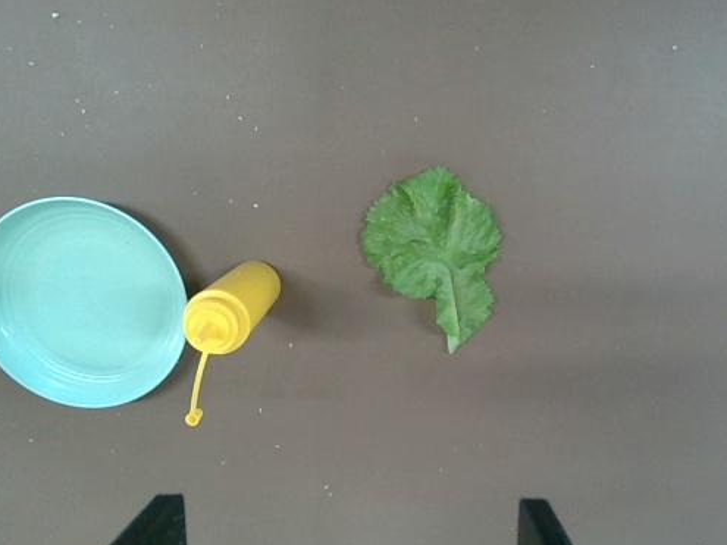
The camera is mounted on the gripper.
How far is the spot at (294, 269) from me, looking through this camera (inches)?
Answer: Around 21.3 inches.
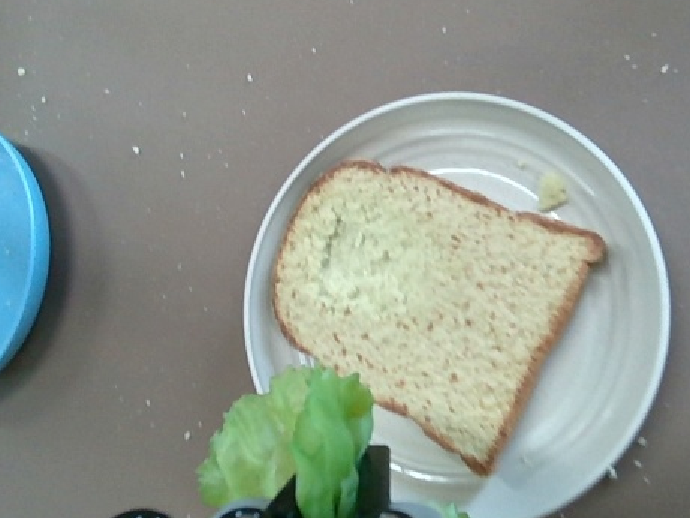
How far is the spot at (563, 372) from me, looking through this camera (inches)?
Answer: Around 9.7 inches.
